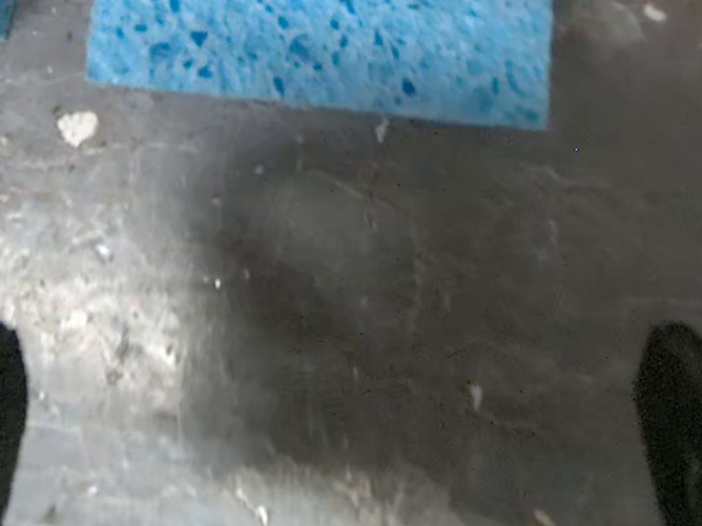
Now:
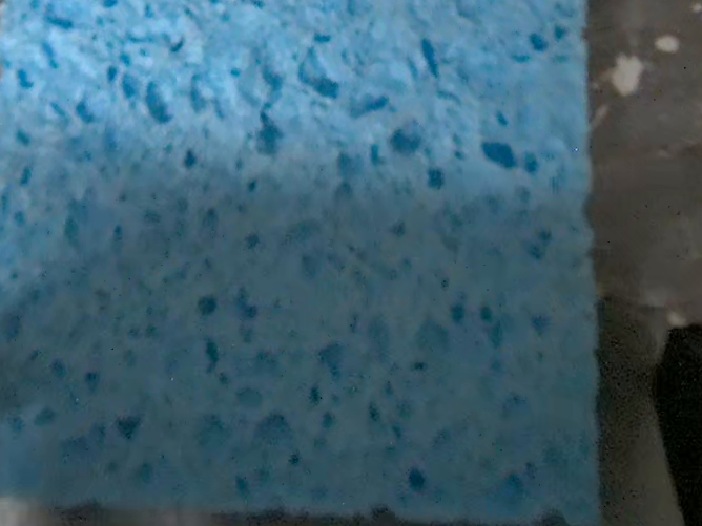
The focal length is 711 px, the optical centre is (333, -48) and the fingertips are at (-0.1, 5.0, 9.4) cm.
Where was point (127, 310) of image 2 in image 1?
out of view
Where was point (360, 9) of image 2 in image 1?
out of view
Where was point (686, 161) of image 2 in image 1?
out of view
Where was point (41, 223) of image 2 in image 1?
out of view
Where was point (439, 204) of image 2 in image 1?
out of view
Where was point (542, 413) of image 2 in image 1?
[506, 45]
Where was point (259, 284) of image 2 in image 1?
out of view
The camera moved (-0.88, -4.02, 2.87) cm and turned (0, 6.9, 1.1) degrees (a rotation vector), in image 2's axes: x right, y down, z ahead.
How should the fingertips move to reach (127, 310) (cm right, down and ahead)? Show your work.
Same point in image 1: out of view, so can't triangulate
Depth ≈ 8.6 cm
Right of the camera ≈ -2.5 cm
Down from the camera ≈ 4.1 cm
From the fingertips = (right, down, depth) - fingertips = (-2.5, 4.1, 8.6) - (-0.1, 5.0, 9.4) = (-2.4, -0.9, -0.8) cm
Is that point where the fingertips would close? maybe
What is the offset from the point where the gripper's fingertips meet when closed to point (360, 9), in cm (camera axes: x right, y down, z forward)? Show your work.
Same point in image 1: out of view, so can't triangulate
Depth ≈ 9.0 cm
Right of the camera = (x - centre x) · depth / focal length = (360 - 333) · 9.0 / 711 = 0.3 cm
Down from the camera = (y - centre y) · depth / focal length = (9 - (-48)) · 9.0 / 711 = 0.7 cm
From the fingertips = (right, down, depth) - fingertips = (0.3, 0.7, 9.0) - (-0.1, 5.0, 9.4) = (0.4, -4.3, -0.4) cm
Is that point where the fingertips would close? no
